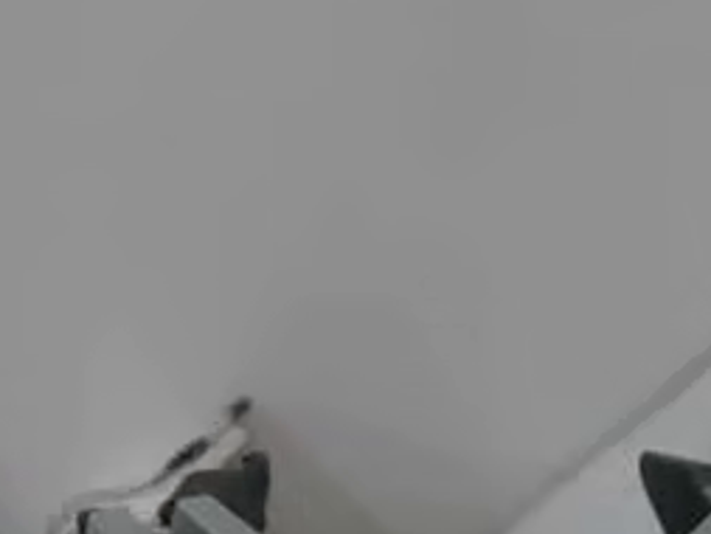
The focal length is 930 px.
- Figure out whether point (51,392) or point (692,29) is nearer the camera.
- Point (692,29) is the nearer one.
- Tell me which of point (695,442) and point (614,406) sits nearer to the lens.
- Looks like point (695,442).
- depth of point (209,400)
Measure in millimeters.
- 768 mm or so.
